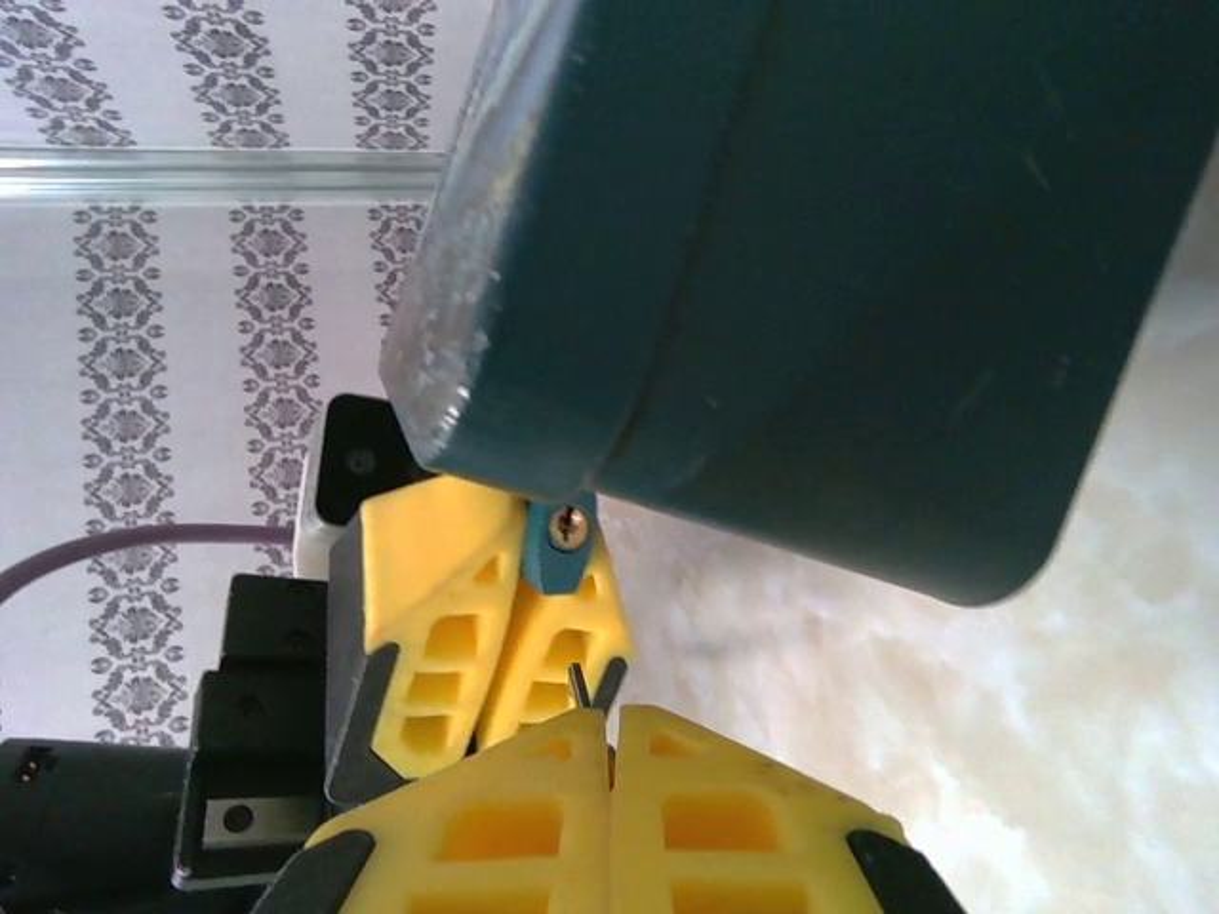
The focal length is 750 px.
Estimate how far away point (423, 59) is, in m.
0.657
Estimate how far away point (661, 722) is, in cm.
8.4
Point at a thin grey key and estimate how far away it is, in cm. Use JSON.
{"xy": [578, 680], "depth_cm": 15.0}
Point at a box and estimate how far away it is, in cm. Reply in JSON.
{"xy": [819, 248], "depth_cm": 7.2}
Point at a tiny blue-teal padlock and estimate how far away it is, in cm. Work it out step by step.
Pixel: (555, 553)
Opposite edges: (524, 539), (592, 546)
Size in pixels = √((592 − 524)² + (546 − 539)²) = 68 px
True size ≈ 1.3 cm
Distance = focal length × true size ÷ size in pixels = 750 × 1.3 ÷ 68 = 14.3 cm
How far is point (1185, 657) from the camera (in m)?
0.121
